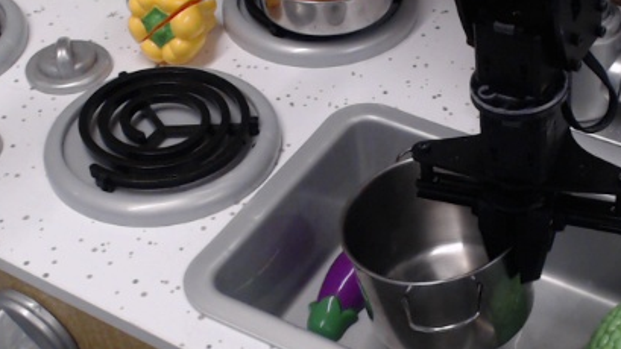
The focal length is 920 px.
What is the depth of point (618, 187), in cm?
39.4
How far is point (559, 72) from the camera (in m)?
0.364
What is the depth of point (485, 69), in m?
0.367
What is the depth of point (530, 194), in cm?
42.1
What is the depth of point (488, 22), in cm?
35.1
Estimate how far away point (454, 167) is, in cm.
41.4
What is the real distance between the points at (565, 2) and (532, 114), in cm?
5.0
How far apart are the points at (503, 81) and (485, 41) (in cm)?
1.8
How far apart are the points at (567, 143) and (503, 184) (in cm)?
3.8
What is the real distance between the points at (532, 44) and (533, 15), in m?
0.013
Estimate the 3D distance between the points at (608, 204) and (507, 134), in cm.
6.3
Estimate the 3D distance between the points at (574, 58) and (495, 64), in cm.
3.1
